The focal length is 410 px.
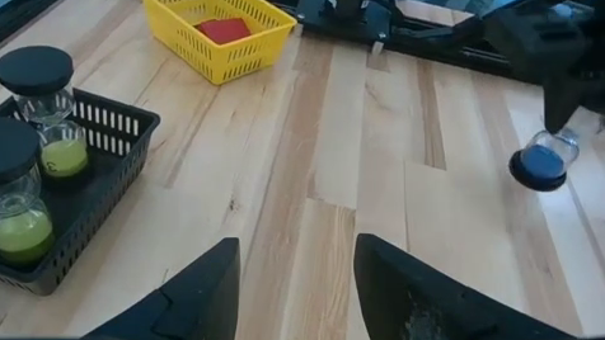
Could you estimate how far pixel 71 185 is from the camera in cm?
31.1

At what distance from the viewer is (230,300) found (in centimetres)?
8.4

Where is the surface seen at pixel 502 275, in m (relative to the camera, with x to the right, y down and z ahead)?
(0.159, 0.085, 0.341)

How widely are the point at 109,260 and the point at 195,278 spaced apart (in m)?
0.236

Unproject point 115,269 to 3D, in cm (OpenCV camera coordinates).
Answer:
(-13.1, 7.0, 27.4)

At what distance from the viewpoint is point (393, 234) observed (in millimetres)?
348

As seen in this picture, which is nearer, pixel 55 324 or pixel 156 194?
pixel 55 324

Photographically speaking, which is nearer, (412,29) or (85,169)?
(85,169)

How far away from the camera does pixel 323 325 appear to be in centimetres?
27.9

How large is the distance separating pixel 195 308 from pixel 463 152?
423 mm

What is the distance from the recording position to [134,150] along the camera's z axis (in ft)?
0.949

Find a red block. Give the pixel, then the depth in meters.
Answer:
(225,31), 0.473 meters

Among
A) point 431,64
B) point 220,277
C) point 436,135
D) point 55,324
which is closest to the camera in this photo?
point 220,277

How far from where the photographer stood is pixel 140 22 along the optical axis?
0.502 m

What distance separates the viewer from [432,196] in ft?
1.279

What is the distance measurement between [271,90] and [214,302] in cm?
40.1

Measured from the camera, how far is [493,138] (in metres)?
0.473

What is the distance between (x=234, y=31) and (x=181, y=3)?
0.087m
